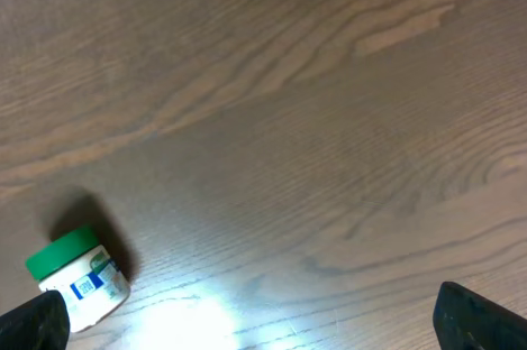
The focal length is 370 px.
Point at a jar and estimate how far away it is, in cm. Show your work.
Pixel: (73, 267)
Edges: (53, 243), (106, 314)
Apparent size = √((106 − 53)² + (314 − 243)²) = 89 px
Real size ≈ 8.1 cm
Depth = focal length × real size ÷ apparent size = 370 × 8.1 ÷ 89 = 33.7 cm
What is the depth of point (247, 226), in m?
0.40
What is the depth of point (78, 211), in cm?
38.7
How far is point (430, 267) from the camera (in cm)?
40.6
